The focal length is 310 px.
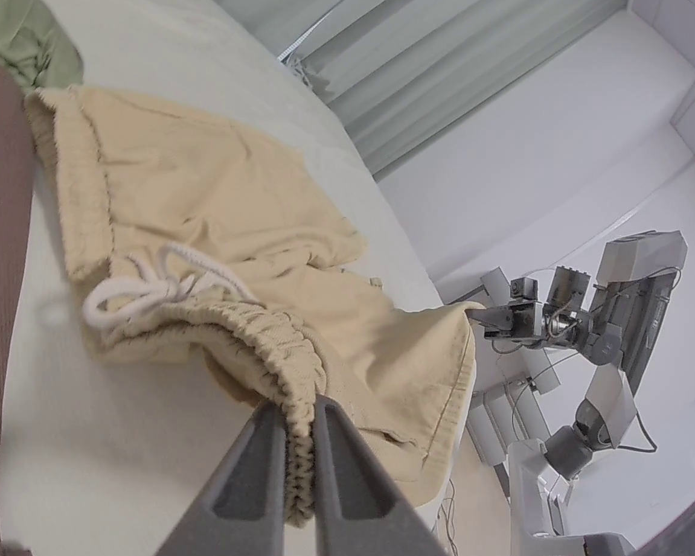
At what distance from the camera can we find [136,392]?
0.446ft

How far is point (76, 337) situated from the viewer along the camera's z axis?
0.119m

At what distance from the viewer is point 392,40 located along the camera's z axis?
1.266 metres

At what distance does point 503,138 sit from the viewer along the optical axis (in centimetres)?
209.2

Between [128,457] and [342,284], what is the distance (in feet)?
0.974

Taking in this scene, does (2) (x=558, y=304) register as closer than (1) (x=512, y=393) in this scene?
Yes

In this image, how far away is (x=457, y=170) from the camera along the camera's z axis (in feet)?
7.303

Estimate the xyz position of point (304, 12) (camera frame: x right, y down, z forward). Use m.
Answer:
(-0.136, -1.069, 0.993)

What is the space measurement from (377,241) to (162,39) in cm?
61.6

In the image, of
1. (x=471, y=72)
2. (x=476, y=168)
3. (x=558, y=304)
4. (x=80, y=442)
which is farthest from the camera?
(x=476, y=168)

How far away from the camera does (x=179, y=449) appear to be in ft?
0.463

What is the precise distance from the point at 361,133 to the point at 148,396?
196.3 cm

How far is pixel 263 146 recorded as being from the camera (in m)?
0.399

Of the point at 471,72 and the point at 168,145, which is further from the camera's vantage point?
the point at 471,72

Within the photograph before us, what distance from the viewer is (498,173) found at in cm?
217.3

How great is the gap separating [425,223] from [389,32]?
4.629ft

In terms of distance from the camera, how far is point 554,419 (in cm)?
223.4

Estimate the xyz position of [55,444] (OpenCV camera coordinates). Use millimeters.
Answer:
(-118, 77, 90)

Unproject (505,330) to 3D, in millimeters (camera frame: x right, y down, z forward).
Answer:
(237, 81, 456)

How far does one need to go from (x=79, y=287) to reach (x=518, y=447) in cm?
68.6

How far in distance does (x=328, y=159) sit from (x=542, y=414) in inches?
101.28

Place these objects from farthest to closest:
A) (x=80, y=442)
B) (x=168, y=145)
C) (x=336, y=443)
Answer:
(x=168, y=145)
(x=80, y=442)
(x=336, y=443)
